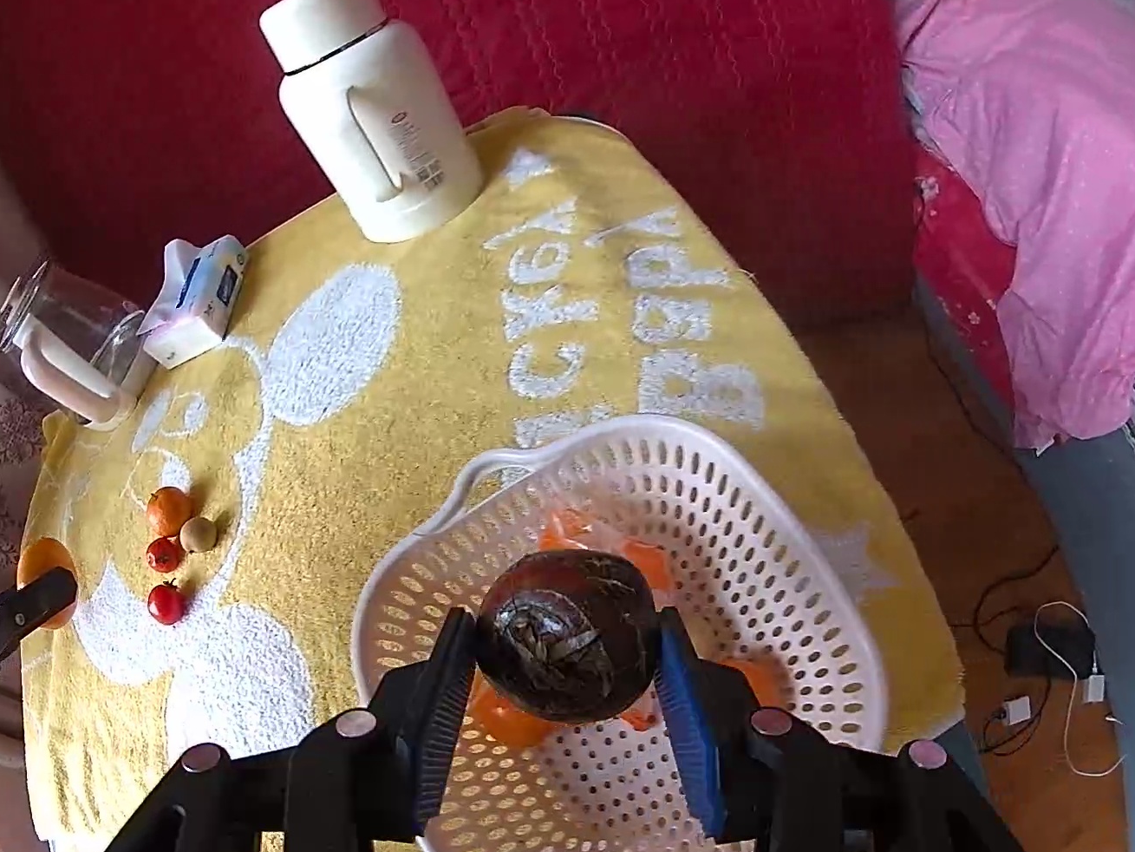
- Would a 0.9 inches slot accommodate the dark brown fruit widthwise?
- No
- Which of the red tomato at pixel (166, 608) and the basket is at the greater distance from the camera?
- The red tomato
- What's the camera's distance to the dark brown fruit?
- 4.2 inches
